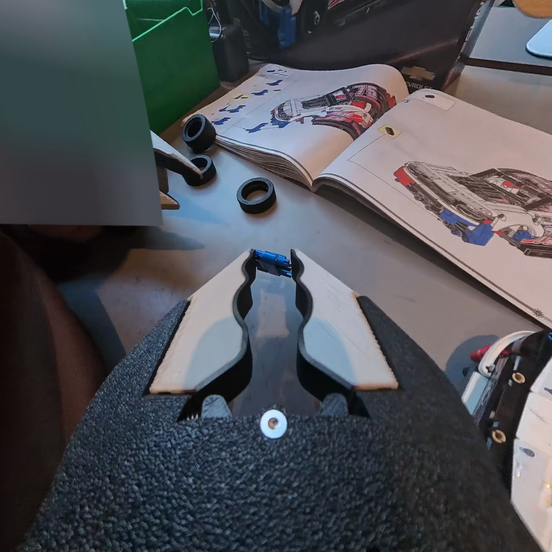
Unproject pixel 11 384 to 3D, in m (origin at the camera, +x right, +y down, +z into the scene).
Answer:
(-0.178, 0.073, 0.156)

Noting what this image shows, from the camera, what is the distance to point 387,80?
27.8cm

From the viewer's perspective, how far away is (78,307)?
0.791 ft

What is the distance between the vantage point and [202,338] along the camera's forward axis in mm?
77

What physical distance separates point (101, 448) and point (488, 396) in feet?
0.541

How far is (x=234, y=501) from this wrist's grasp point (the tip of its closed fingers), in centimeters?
12.4

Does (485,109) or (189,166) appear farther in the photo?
(485,109)

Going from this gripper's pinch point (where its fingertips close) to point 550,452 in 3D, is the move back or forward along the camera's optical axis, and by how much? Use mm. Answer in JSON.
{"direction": "back", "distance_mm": 53}

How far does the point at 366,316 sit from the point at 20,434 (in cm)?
22.4

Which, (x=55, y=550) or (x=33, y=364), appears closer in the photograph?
(x=55, y=550)

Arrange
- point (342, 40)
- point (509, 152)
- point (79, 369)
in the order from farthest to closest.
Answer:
point (342, 40), point (509, 152), point (79, 369)

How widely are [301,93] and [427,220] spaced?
0.265 meters

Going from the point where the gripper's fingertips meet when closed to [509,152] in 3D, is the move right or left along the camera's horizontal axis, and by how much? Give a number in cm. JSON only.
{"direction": "right", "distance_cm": 22.9}

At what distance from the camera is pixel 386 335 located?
79mm

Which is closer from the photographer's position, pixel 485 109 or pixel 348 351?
pixel 348 351

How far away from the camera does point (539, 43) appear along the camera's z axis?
0.301 m

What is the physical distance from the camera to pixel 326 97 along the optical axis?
292mm

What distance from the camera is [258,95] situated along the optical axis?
1.173 feet

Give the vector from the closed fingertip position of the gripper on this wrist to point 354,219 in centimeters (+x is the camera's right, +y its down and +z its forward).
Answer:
(7.8, -4.3, 7.8)

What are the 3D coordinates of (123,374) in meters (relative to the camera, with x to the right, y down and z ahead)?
(-0.043, 0.028, 0.066)

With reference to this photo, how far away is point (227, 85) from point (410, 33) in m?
0.285

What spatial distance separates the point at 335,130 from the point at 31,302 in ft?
1.100

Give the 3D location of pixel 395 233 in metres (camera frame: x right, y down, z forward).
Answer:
(0.111, -0.040, 0.216)

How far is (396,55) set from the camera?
0.947 feet

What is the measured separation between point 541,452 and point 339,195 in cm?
22.5

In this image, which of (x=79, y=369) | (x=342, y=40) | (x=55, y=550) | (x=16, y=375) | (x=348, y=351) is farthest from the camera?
(x=342, y=40)

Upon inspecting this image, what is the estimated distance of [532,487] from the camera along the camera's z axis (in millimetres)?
96
